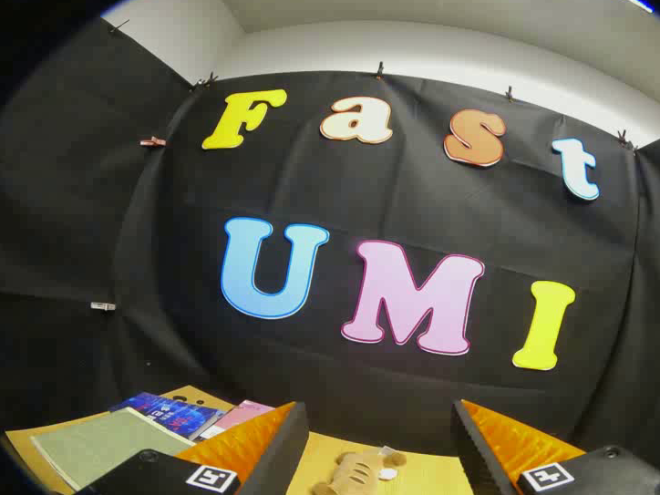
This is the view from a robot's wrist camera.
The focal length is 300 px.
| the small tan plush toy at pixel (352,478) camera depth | 410 mm |
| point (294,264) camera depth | 870 mm |
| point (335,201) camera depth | 888 mm |
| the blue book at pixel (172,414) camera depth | 553 mm |
